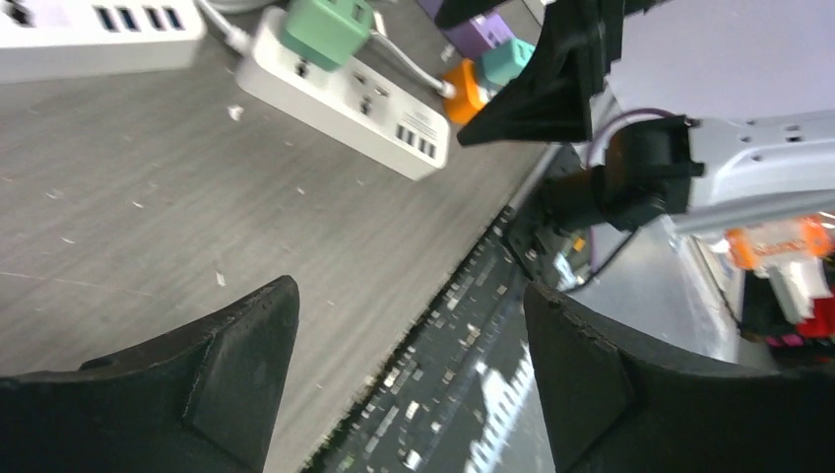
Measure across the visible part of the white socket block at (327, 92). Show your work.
Real size ≈ 15.5 cm
Endpoints: (253, 44), (442, 167)
Size in the image = sqrt((442 - 253)^2 + (167 - 44)^2) = 225 px
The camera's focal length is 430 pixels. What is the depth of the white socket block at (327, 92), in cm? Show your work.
Distance from the camera = focal length * real size / size in the image = 430 * 15.5 / 225 = 29.6 cm
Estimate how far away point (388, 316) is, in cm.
31.2
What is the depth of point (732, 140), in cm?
33.9
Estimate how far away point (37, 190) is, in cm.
19.7
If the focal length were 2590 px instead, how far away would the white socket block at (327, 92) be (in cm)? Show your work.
Distance from the camera = focal length * real size / size in the image = 2590 * 15.5 / 225 = 178.4 cm
